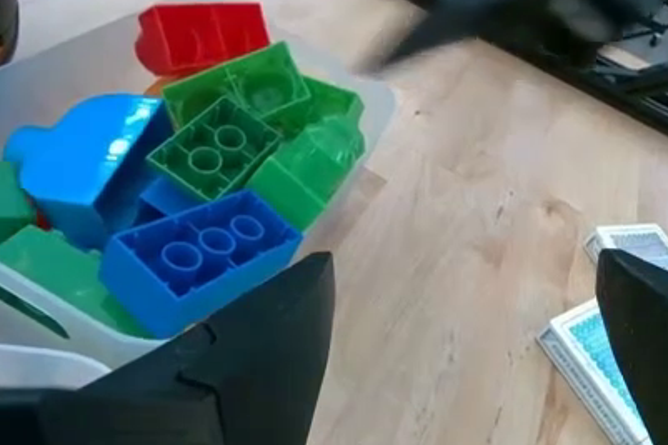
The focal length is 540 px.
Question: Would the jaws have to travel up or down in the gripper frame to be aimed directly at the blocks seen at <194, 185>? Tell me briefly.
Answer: The gripper should go down.

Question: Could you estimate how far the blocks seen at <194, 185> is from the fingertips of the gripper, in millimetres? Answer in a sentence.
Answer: The distance from the fingertips to the blocks seen at <194, 185> is 142 millimetres.

